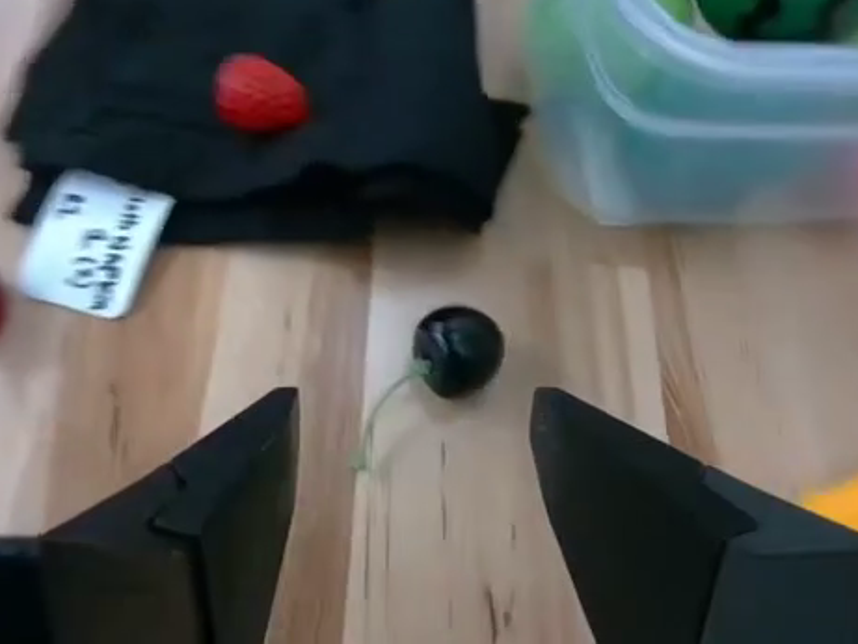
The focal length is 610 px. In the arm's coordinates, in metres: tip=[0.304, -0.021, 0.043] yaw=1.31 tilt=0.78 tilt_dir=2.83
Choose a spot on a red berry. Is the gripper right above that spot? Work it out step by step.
Red berry: pixel (263, 105)
Going straight down, the gripper lands at: (400, 477)
Offset right in the image ≈ -0.043 m
Offset up in the image ≈ 0.111 m
Image right, in the arm's axes = (cos(yaw), sin(yaw)) = (cos(1.31), sin(1.31)) = (0.258, 0.966)
Image up, in the arm's axes = (-sin(yaw), cos(yaw)) = (-0.966, 0.258)
Move = offset right × image right + offset up × image up = -0.043 × (0.258, 0.966) + 0.111 × (-0.966, 0.258) = (-0.118, -0.013) m
Goal = tip + move = (0.304, -0.021) + (-0.118, -0.013) = (0.186, -0.034) m
Distance to move = √((-0.118)² + (-0.013)²) = 0.119 m
Lined up (within 0.02 m)? 0.119 ≥ 0.02, so no
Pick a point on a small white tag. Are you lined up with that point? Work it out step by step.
Small white tag: pixel (101, 218)
Going straight down, the gripper lands at: (400, 477)
Offset right in the image ≈ -0.092 m
Offset up in the image ≈ 0.077 m
Image right, in the arm's axes = (cos(yaw), sin(yaw)) = (cos(1.31), sin(1.31)) = (0.258, 0.966)
Image up, in the arm's axes = (-sin(yaw), cos(yaw)) = (-0.966, 0.258)
Move = offset right × image right + offset up × image up = -0.092 × (0.258, 0.966) + 0.077 × (-0.966, 0.258) = (-0.098, -0.069) m
Goal = tip + move = (0.304, -0.021) + (-0.098, -0.069) = (0.206, -0.090) m
Distance to move = √((-0.098)² + (-0.069)²) = 0.120 m
Lined up (within 0.02 m)? 0.120 ≥ 0.02, so no
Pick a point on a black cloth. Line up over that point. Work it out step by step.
Black cloth: pixel (399, 151)
Going straight down, the gripper lands at: (400, 477)
Offset right in the image ≈ -0.002 m
Offset up in the image ≈ 0.081 m
Image right, in the arm's axes = (cos(yaw), sin(yaw)) = (cos(1.31), sin(1.31)) = (0.258, 0.966)
Image up, in the arm's axes = (-sin(yaw), cos(yaw)) = (-0.966, 0.258)
Move = offset right × image right + offset up × image up = -0.002 × (0.258, 0.966) + 0.081 × (-0.966, 0.258) = (-0.079, 0.019) m
Goal = tip + move = (0.304, -0.021) + (-0.079, 0.019) = (0.225, -0.002) m
Distance to move = √((-0.079)² + 0.019²) = 0.081 m
Lined up before the move (within 0.02 m)? 0.081 ≥ 0.02, so no
